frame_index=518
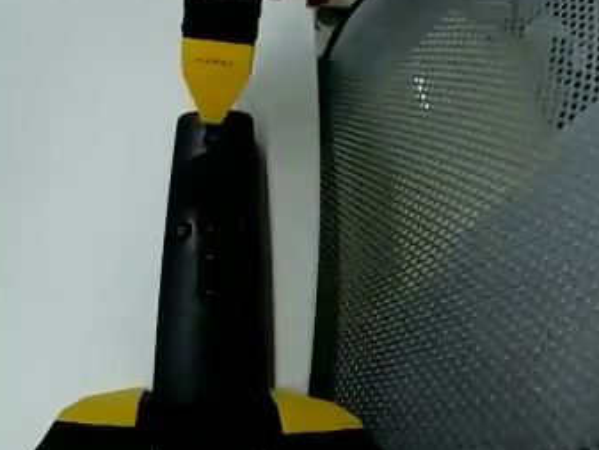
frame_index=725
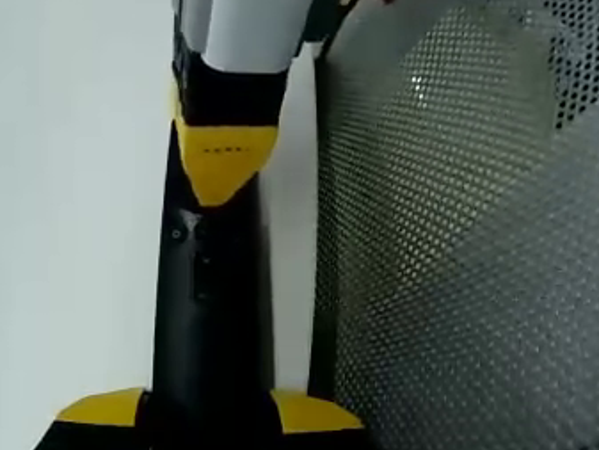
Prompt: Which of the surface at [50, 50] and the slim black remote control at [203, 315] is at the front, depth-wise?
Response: the slim black remote control at [203, 315]

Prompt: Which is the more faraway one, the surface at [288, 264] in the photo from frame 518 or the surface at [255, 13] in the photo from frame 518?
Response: the surface at [288, 264] in the photo from frame 518

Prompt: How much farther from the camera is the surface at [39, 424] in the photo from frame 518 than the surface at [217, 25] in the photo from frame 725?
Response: 2.9 cm

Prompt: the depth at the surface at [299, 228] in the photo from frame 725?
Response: 16.1 cm

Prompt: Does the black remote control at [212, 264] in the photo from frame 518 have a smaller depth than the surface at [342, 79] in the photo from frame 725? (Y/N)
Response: Y

